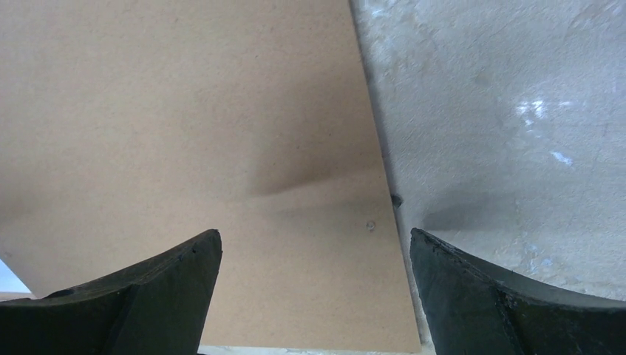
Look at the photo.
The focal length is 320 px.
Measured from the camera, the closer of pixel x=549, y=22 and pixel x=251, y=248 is pixel x=549, y=22.
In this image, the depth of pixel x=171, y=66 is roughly 5.9 in.
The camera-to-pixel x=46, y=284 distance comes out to 10.5 in.
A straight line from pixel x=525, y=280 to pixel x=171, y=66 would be 6.3 in long.
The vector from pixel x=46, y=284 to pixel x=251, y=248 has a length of 7.9 in.
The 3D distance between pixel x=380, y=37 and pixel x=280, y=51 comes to 1.6 in.
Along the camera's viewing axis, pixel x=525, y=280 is 3.3 in out.
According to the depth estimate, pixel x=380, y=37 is 4.6 in from the camera.
